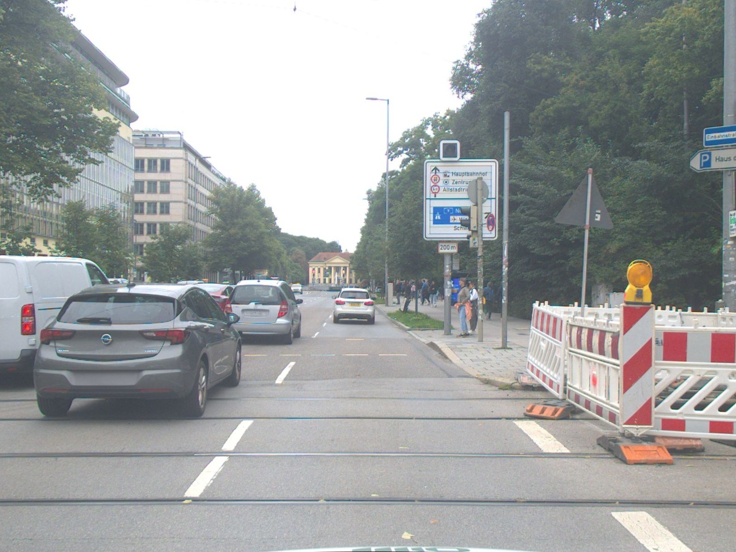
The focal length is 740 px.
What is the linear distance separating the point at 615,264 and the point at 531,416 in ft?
60.8

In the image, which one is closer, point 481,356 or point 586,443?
point 586,443

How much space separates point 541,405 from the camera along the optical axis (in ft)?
28.0

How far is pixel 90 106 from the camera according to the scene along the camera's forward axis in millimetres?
29864

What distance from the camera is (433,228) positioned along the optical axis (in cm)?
2347

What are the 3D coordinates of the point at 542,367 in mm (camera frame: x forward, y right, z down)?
(10124, 2376, 1193)

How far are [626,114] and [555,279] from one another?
7.45 metres

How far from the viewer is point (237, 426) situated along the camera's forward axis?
7745 mm

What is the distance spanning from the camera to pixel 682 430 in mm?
6595

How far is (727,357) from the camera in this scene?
254 inches

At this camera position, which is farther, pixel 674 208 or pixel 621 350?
pixel 674 208

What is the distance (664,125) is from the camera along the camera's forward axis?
29437mm

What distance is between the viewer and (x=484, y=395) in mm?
9983

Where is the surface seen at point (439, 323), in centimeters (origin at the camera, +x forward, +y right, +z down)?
(2808, 270, 172)

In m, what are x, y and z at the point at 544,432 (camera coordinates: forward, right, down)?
(7.40, 1.76, 1.49)

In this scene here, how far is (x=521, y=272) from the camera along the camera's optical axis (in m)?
31.1

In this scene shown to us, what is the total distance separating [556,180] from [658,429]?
23.1 m

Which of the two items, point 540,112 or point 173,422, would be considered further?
point 540,112

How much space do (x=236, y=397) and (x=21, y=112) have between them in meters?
23.7

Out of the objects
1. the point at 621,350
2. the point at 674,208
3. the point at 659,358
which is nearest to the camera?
the point at 659,358

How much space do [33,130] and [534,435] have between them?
27180mm

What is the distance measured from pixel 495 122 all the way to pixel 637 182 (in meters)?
9.32

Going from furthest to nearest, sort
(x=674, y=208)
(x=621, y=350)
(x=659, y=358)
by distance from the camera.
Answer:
(x=674, y=208), (x=621, y=350), (x=659, y=358)
